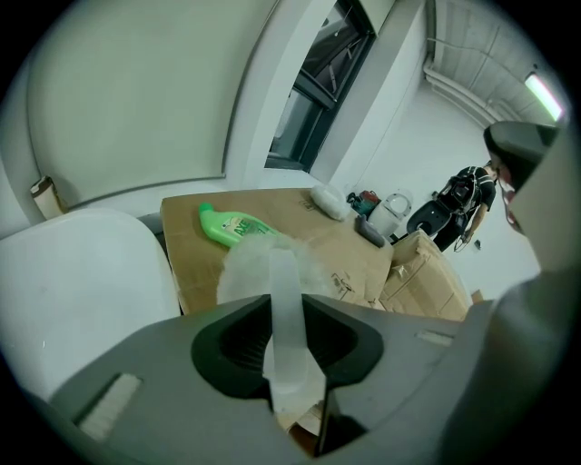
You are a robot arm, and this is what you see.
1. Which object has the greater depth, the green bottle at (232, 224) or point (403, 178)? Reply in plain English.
Between the green bottle at (232, 224) and point (403, 178), the object deeper in the scene is point (403, 178).
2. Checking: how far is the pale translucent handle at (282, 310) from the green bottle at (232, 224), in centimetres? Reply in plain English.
As the crow flies, the pale translucent handle at (282, 310) to the green bottle at (232, 224) is 20.3 centimetres.
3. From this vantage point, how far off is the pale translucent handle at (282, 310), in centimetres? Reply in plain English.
From the viewpoint of this photo, the pale translucent handle at (282, 310) is 8.8 centimetres away.
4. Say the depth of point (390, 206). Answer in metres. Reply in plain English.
Point (390, 206) lies at roughly 1.730 metres from the camera.
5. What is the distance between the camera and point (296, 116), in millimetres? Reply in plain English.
In this image, the depth of point (296, 116) is roughly 1077 millimetres.
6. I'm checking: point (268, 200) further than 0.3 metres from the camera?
yes
